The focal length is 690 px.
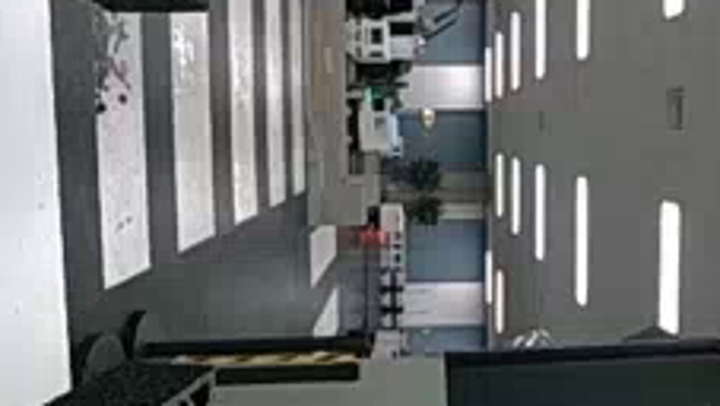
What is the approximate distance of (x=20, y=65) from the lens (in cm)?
68.0

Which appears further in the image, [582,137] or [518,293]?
[518,293]

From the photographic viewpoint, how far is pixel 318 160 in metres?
6.994

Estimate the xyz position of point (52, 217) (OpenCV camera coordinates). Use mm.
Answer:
(-299, 13, 732)

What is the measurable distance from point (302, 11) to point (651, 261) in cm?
394.5

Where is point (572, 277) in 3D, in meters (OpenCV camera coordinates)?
(2.176, 0.767, 6.844)

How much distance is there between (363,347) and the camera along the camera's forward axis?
113.00 inches

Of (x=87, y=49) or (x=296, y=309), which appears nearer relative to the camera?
(x=87, y=49)

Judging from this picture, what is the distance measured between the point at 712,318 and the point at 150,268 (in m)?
2.844

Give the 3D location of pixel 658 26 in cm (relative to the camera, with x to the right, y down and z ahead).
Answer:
(198.0, -117.5, 432.0)

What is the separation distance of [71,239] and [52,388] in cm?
173.5

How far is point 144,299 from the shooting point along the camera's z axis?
2928 millimetres

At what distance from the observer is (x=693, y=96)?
12.358 feet

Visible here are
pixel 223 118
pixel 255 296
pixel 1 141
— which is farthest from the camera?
pixel 255 296

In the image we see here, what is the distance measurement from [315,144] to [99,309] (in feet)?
14.922

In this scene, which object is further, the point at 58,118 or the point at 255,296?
the point at 255,296

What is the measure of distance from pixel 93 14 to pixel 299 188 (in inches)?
153.26

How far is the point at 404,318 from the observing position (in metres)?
14.466

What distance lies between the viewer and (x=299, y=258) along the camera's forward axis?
631.5 cm

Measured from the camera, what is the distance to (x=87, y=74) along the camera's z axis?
2.460 meters

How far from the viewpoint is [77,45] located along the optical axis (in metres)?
2.395

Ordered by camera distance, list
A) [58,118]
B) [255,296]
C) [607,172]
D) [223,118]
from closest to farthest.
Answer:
[58,118]
[223,118]
[255,296]
[607,172]

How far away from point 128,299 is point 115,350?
26.9 cm
